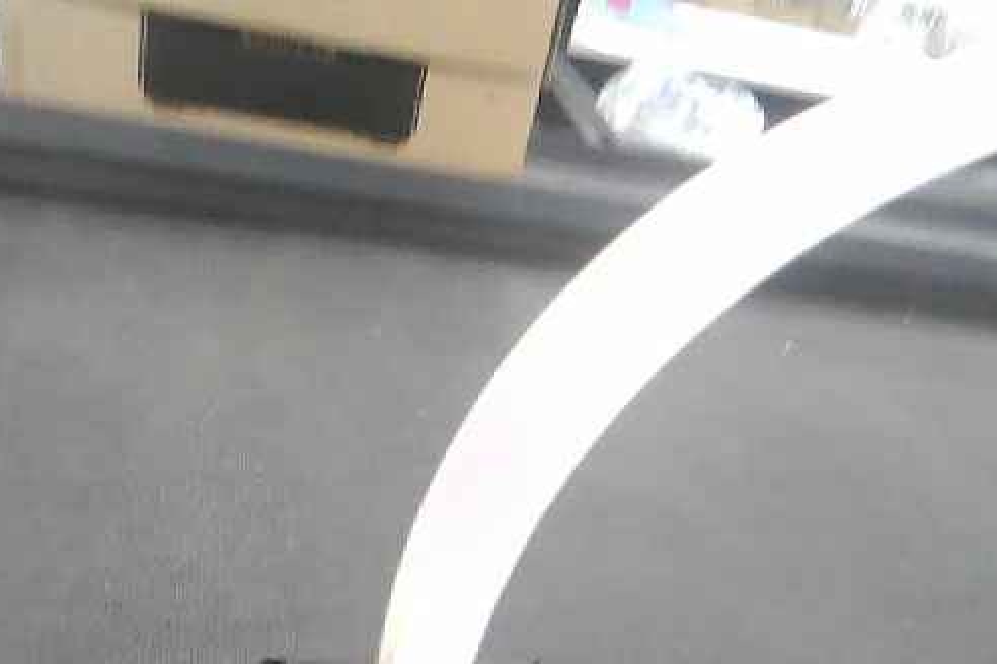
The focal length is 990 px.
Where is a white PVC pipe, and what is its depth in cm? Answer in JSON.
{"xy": [744, 217], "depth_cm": 8.6}
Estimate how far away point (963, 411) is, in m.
0.892
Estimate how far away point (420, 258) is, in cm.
91.3
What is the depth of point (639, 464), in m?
0.715
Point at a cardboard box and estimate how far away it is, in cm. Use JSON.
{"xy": [428, 81], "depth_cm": 86.6}
